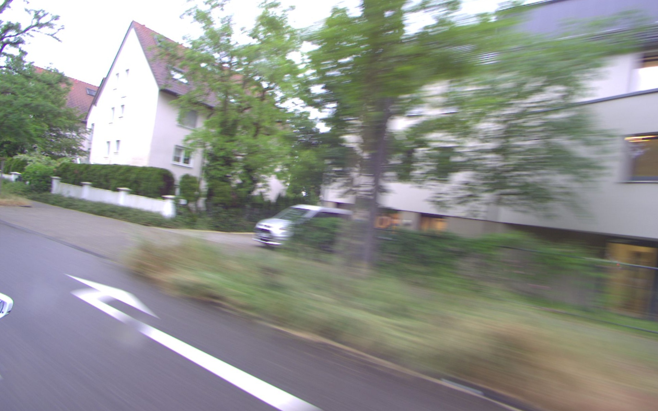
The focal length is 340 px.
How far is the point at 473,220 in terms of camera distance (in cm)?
1370

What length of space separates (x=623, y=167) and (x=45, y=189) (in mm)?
28188

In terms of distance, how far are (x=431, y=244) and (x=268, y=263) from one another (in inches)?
159

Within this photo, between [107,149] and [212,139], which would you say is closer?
[212,139]

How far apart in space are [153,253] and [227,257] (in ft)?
5.48

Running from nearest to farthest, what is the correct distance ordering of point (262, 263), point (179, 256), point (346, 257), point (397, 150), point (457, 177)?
point (346, 257), point (179, 256), point (262, 263), point (397, 150), point (457, 177)

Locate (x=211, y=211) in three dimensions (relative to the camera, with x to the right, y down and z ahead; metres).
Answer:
(-5.85, 0.28, 16.84)

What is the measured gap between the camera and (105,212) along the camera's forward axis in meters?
16.0

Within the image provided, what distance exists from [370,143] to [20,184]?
922 inches

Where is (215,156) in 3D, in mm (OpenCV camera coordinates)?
(-6128, -2543, 18434)

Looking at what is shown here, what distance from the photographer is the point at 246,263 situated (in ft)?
25.2

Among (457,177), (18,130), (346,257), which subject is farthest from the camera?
(18,130)

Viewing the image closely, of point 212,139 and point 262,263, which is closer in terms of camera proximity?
point 262,263

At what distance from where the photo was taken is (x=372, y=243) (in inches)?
326

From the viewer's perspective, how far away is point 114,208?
15.8 meters

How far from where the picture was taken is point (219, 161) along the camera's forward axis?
18.9 meters

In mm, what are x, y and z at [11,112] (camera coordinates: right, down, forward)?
(-13916, -3948, 15043)

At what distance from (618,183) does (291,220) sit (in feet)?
32.2

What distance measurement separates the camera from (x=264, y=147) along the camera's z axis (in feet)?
56.1

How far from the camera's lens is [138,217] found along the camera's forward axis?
14604 millimetres

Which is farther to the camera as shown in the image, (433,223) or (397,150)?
(433,223)

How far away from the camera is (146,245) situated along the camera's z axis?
6644 mm

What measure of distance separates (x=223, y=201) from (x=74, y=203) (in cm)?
785
